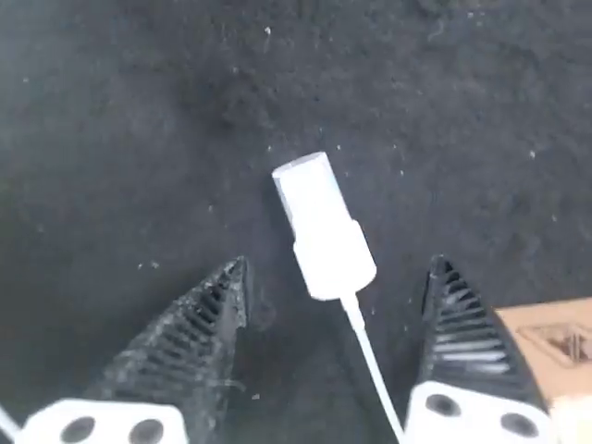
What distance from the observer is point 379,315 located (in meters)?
0.157

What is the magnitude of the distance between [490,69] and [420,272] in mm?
73

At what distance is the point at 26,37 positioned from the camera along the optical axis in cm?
12.1

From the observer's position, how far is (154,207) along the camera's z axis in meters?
0.138

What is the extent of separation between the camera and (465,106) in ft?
0.463

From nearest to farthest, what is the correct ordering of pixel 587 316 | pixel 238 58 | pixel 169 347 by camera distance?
pixel 169 347 < pixel 238 58 < pixel 587 316

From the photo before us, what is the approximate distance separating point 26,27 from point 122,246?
70 millimetres

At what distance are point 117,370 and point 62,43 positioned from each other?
9.5 centimetres

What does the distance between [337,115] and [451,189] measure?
49mm

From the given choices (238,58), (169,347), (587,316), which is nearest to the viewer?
(169,347)

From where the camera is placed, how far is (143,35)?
0.125m

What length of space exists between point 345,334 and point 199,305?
2.73 inches

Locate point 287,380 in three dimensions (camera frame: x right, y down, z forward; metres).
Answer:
(-0.001, 0.062, 0.159)

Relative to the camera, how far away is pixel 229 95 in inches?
5.19

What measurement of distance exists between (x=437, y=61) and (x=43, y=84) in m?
0.122

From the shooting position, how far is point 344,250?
0.122m

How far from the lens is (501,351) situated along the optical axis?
0.088m

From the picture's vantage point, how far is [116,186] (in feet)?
0.442

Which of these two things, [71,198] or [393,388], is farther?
[393,388]

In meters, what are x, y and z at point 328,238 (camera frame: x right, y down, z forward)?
(0.011, 0.006, 0.123)

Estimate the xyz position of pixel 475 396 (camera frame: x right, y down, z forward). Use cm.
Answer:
(3.3, 3.2, 7.5)

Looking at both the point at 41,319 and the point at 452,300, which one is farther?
the point at 41,319

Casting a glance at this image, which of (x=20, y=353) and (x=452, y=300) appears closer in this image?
(x=452, y=300)
